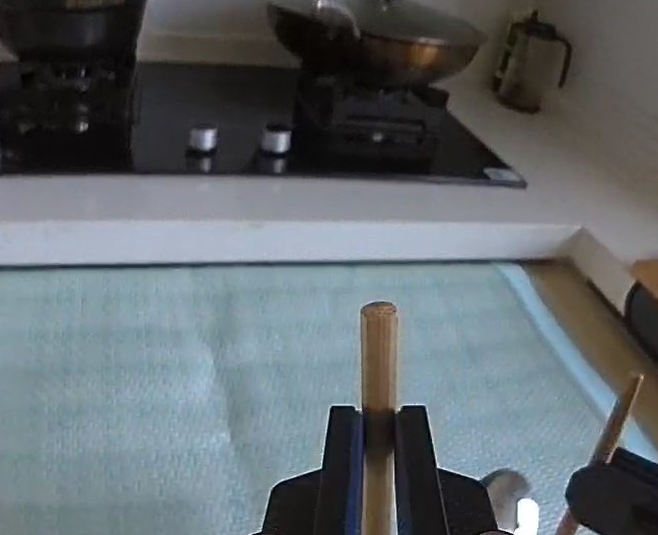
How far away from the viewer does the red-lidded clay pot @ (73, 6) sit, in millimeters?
The red-lidded clay pot @ (73, 6) sits about 669 mm away.
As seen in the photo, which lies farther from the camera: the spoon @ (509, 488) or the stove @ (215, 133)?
The stove sits farther back.
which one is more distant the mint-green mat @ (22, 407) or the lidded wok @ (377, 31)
My answer is the lidded wok.
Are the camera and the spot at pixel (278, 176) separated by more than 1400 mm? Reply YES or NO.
NO
